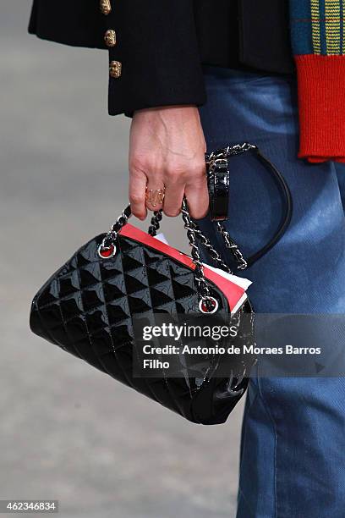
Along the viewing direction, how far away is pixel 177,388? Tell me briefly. I'd estimate 165 centimeters.
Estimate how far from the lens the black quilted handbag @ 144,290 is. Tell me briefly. The depth is 166 centimeters.
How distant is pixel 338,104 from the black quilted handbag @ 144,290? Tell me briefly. Roughly 29 centimeters.
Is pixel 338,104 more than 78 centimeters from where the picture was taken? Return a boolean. true
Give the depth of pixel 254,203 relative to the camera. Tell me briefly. It's 166 centimeters away.
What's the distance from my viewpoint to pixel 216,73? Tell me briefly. Pixel 216,73 sits about 164 centimeters away.
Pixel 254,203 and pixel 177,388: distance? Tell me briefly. My estimate is 22 centimeters.
